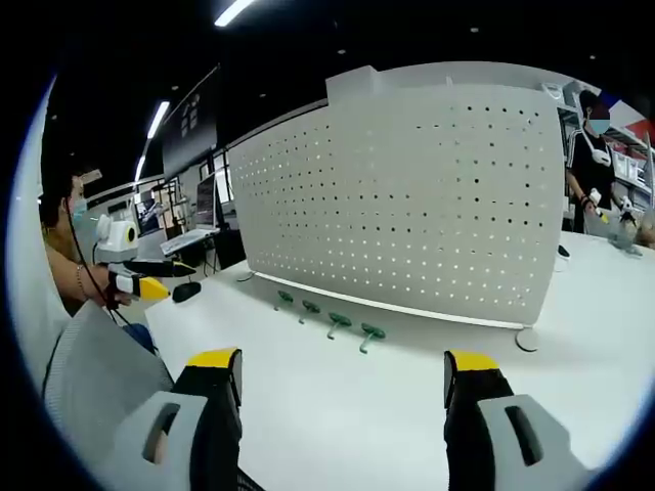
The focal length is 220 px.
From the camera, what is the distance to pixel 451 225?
0.281m

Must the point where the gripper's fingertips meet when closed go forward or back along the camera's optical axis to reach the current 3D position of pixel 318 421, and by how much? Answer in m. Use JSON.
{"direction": "forward", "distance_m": 0.061}

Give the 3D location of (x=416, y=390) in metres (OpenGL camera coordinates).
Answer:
(0.094, -0.170, -0.214)

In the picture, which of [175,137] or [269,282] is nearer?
[269,282]

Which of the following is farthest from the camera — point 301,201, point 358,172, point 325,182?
point 301,201

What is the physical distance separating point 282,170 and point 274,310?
0.955 feet

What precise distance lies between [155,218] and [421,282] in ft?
17.160

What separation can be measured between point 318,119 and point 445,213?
10.42 inches

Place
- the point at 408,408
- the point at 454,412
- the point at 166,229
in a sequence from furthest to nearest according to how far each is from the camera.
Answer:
the point at 166,229 > the point at 408,408 > the point at 454,412

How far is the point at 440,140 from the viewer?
0.246m

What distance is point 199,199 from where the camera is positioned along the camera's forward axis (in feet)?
3.030

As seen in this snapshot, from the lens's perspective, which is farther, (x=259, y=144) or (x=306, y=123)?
(x=259, y=144)

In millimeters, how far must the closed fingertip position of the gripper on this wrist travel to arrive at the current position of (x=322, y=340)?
223

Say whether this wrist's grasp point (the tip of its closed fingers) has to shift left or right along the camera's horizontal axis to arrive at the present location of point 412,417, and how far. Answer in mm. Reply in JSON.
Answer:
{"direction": "right", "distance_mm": 70}

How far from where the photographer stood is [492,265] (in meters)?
0.262

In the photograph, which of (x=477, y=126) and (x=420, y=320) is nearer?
(x=477, y=126)

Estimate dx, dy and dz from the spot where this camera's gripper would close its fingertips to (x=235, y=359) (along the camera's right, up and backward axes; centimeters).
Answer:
(-6.2, 0.3, 4.0)

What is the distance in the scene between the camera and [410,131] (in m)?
0.263

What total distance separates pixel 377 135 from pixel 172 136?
1.036 meters

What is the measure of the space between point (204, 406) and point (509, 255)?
1.160ft

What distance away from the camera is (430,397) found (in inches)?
7.83

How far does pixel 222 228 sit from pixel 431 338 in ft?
3.003

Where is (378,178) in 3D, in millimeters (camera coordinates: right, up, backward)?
(60, 113, -318)

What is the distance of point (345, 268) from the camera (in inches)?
16.33

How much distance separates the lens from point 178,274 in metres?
0.317

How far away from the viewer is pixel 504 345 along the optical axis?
9.34 inches

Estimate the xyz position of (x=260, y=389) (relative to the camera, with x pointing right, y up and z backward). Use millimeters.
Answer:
(-106, -186, -235)
